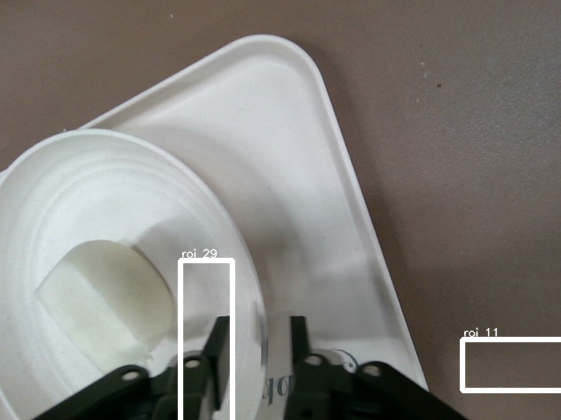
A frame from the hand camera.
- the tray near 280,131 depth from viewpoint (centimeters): 17
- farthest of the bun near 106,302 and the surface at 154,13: surface at 154,13
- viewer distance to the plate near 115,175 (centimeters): 18
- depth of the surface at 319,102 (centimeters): 16
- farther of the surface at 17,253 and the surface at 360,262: surface at 17,253
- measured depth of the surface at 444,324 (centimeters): 15
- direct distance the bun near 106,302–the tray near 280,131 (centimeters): 11
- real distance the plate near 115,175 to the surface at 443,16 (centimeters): 18
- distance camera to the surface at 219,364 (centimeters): 13
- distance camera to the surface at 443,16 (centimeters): 14
